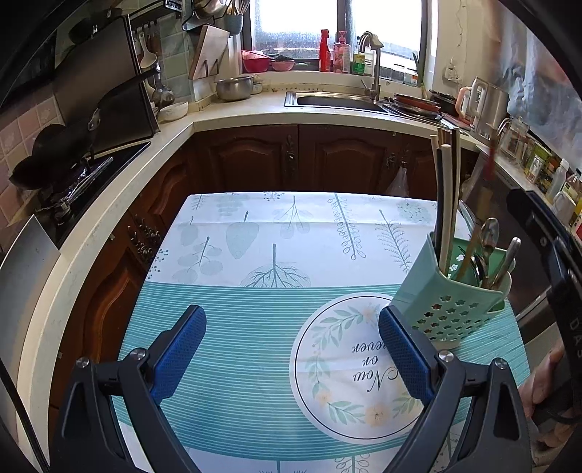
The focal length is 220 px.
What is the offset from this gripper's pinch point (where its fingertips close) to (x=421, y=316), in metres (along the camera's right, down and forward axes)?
(0.143, 0.040, 0.073)

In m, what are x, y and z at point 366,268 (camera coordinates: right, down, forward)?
(0.127, 0.036, 0.355)

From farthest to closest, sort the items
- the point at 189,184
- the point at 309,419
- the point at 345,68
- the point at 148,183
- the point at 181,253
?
the point at 345,68, the point at 189,184, the point at 148,183, the point at 181,253, the point at 309,419

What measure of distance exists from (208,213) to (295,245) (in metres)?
0.206

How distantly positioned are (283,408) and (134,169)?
56.1cm

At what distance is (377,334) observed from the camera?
27.6 centimetres

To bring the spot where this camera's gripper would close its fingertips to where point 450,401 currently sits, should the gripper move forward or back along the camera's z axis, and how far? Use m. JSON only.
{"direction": "back", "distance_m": 0.085}

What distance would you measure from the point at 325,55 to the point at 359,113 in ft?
2.418

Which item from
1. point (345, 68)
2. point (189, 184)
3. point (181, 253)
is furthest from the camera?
point (345, 68)

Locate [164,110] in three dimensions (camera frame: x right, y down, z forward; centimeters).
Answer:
(-50.2, -54.9, 67.7)

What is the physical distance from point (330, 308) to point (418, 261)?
0.146 metres

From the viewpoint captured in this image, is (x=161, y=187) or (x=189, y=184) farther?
(x=189, y=184)

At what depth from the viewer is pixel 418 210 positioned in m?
0.465

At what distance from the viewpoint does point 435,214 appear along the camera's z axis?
45.9 centimetres

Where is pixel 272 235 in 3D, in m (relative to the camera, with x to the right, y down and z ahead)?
(-0.030, -0.020, 0.406)

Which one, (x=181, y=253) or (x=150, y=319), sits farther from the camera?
(x=181, y=253)

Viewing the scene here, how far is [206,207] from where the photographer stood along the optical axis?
1.548ft

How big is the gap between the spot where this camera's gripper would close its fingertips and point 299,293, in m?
0.198

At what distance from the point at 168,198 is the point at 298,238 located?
43.3 centimetres

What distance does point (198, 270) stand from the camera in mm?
352

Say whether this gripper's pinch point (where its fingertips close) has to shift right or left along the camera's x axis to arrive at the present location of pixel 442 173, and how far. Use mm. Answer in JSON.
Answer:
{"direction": "right", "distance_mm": 101}

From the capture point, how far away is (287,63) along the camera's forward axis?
958 mm

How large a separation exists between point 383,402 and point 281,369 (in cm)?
13.9

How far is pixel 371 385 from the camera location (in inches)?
8.97

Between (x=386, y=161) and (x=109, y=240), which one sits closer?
(x=109, y=240)

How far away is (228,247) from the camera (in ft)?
1.273

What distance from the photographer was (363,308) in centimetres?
30.6
